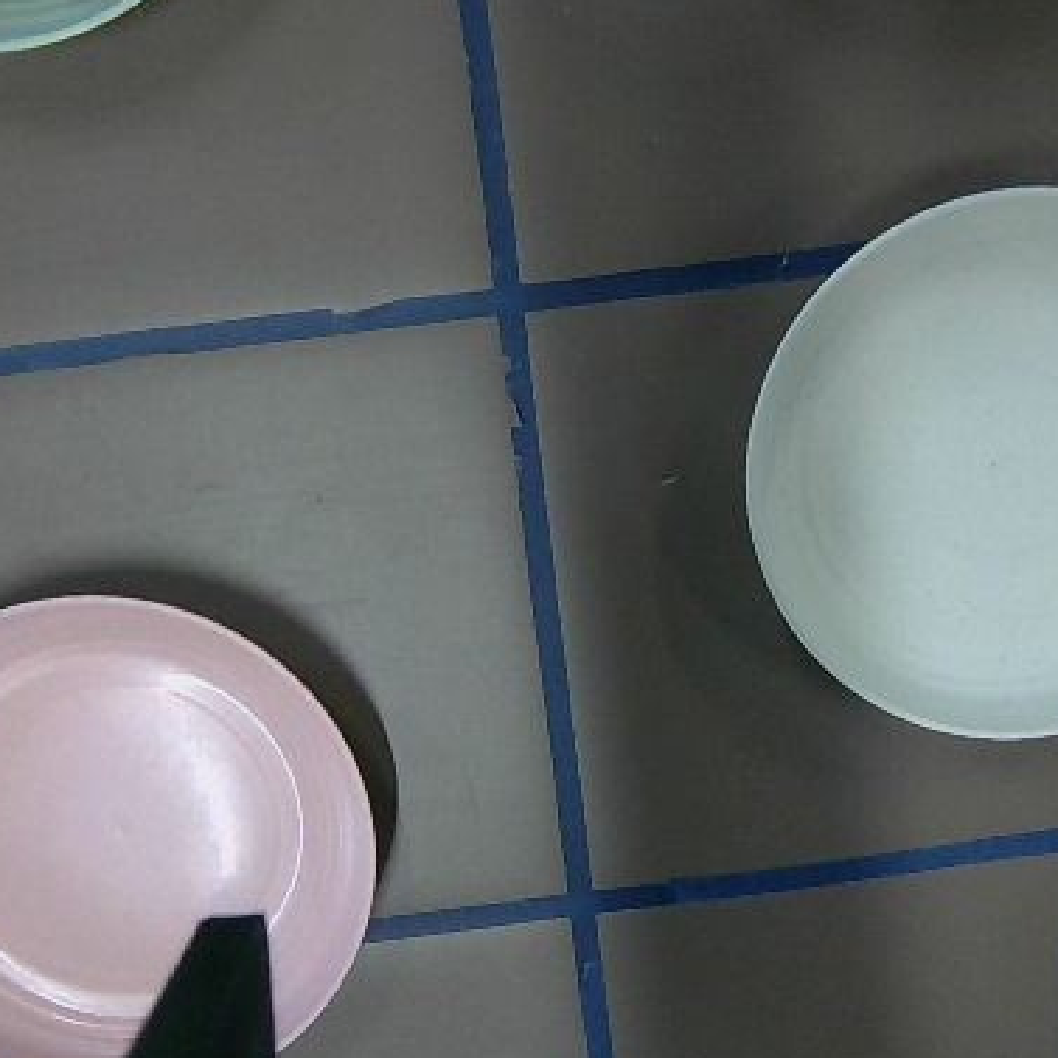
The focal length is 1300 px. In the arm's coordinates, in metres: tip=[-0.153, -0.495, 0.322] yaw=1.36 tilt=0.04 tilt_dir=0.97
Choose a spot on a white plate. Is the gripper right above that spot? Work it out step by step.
White plate: at (1028, 422)
Where the gripper would land: (565, 510)
Error right in the image ≈ 0.173 m
Error up in the image ≈ 0.030 m
Image right, in the arm's axes = (cos(yaw), sin(yaw)) = (cos(1.36), sin(1.36)) = (0.209, 0.978)
Image up, in the arm's axes = (-sin(yaw), cos(yaw)) = (-0.978, 0.209)
Move = error right × image right + error up × image up = 0.173 × (0.209, 0.978) + 0.030 × (-0.978, 0.209) = (0.007, 0.175) m
Target = tip + move = (-0.153, -0.495) + (0.007, 0.175) = (-0.146, -0.320) m
Length of the move = √(0.007² + 0.175²) = 0.175 m
Lined up (within 0.02 m)? 0.175 ≥ 0.02, so no
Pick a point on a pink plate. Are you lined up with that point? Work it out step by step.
Pink plate: at (85, 775)
Where the gripper would land: (565, 510)
Error right in the image ≈ -0.188 m
Error up in the image ≈ -0.097 m
Image right, in the arm's axes = (cos(yaw), sin(yaw)) = (cos(1.36), sin(1.36)) = (0.209, 0.978)
Image up, in the arm's axes = (-sin(yaw), cos(yaw)) = (-0.978, 0.209)
Move = error right × image right + error up × image up = -0.188 × (0.209, 0.978) + (-0.097) × (-0.978, 0.209) = (0.056, -0.204) m
Target = tip + move = (-0.153, -0.495) + (0.056, -0.204) = (-0.097, -0.699) m
Length of the move = √(0.056² + (-0.204)²) = 0.212 m
Lined up (within 0.02 m)? 0.212 ≥ 0.02, so no
